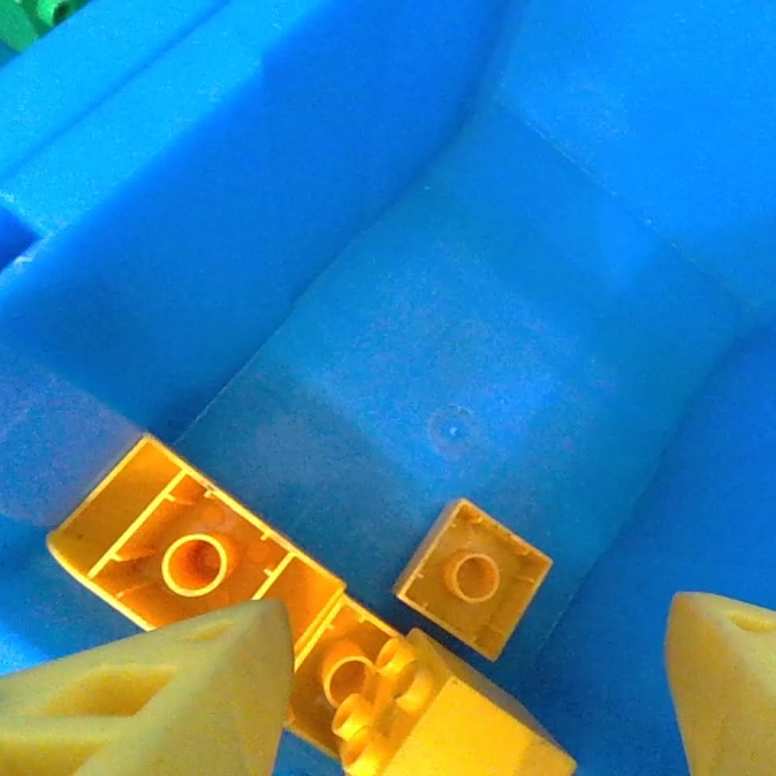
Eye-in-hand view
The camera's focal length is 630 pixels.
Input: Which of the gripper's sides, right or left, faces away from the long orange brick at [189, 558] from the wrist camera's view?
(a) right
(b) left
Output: a
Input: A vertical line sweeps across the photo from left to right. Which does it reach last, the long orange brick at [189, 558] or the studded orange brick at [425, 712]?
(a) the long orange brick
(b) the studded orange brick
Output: b
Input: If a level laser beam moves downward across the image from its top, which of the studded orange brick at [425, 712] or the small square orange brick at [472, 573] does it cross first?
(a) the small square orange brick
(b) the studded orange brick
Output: a
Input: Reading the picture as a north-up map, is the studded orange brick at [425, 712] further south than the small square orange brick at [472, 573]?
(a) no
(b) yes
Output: b
